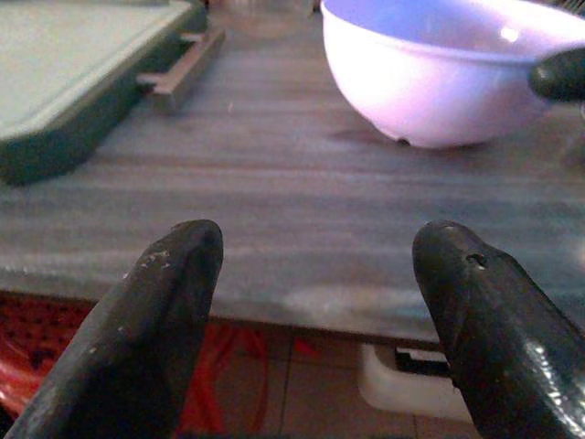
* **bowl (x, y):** (438, 73)
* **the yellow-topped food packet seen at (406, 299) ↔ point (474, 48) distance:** No yellow-topped food packet in view
